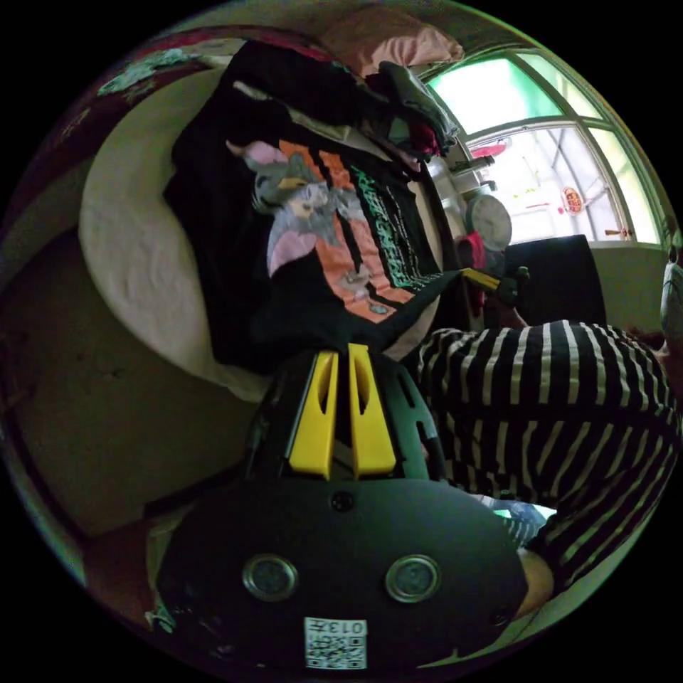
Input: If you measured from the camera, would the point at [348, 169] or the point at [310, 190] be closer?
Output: The point at [310, 190]
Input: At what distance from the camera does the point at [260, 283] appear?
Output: Roughly 22.9 centimeters
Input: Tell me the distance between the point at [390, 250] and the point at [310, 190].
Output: Roughly 22.2 centimeters
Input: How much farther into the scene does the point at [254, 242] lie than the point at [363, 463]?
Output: Roughly 16.1 centimeters
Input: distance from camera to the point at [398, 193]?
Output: Roughly 46.0 centimeters
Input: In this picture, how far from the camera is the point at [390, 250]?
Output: Roughly 42.2 centimeters
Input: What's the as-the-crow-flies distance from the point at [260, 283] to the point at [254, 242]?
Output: Roughly 5.6 centimeters
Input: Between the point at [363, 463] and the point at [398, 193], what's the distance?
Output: Roughly 63.6 centimeters
